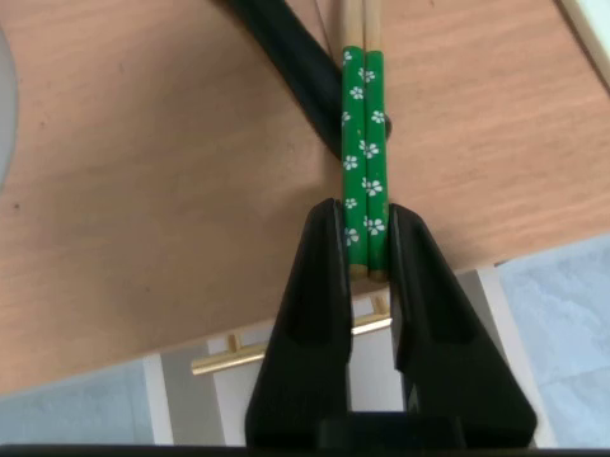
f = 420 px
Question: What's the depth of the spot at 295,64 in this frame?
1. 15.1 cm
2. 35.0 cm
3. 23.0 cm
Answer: 1

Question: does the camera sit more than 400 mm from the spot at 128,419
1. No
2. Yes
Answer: 2

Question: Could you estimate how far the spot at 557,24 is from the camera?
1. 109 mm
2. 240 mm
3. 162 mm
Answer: 3

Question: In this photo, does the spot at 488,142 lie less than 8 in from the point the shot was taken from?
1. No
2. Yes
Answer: 2

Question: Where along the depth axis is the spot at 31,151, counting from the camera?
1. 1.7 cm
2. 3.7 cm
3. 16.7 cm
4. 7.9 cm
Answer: 3

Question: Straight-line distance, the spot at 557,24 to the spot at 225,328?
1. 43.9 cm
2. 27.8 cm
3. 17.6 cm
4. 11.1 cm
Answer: 3

